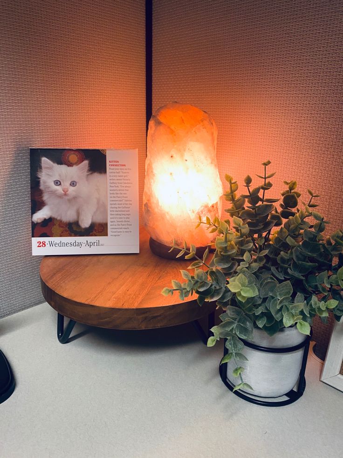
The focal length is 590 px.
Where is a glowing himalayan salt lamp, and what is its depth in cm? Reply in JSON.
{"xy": [181, 178], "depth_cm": 70.3}
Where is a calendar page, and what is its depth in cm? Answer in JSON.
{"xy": [84, 201], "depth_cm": 75.4}
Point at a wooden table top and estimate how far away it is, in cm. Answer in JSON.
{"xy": [118, 289], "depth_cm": 67.5}
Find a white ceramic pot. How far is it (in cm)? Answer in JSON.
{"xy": [270, 364], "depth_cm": 62.6}
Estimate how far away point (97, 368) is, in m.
0.688
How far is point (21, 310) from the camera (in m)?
0.798
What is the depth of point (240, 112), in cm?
77.3
